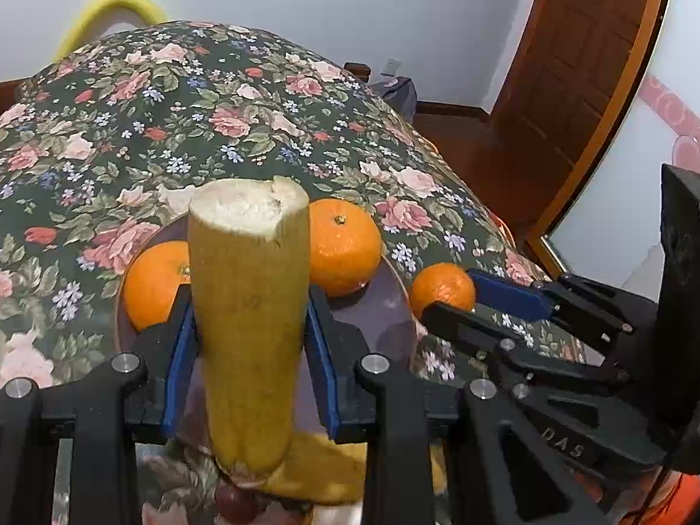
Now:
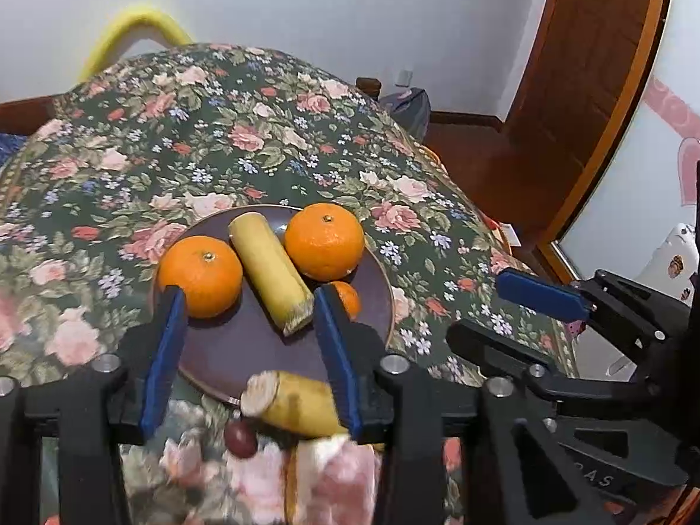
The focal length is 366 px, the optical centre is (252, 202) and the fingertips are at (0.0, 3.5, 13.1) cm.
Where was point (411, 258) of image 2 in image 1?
[426, 263]
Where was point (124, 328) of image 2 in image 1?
[83, 359]
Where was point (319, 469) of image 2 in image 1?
out of view
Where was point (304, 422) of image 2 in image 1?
[316, 485]
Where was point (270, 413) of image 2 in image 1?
[270, 483]
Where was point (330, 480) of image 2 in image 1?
out of view
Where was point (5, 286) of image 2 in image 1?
out of view
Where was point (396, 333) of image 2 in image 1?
[418, 356]
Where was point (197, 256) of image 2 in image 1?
[171, 268]
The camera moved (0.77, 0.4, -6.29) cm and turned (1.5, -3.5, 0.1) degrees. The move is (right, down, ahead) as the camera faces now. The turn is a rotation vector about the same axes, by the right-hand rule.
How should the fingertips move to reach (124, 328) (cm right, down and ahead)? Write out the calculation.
Match in image 1: (83, 359)
Lens distortion: too large to triangulate
Estimated depth ≈ 25.2 cm
Right of the camera ≈ -9.6 cm
Down from the camera ≈ 9.5 cm
From the fingertips = (right, down, depth) − fingertips = (-9.6, 9.5, 25.2) − (0.0, 3.5, 13.1) = (-9.6, 6.0, 12.1) cm
Is that point where the fingertips would close? no
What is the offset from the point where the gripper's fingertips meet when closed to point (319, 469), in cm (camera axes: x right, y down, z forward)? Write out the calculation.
Match in image 1: out of view, so can't triangulate
Estimated depth ≈ 16.0 cm
Right of the camera ≈ 3.7 cm
Down from the camera ≈ 14.8 cm
From the fingertips = (right, down, depth) − fingertips = (3.7, 14.8, 16.0) − (0.0, 3.5, 13.1) = (3.7, 11.3, 2.9) cm
Is that point where the fingertips would close? no
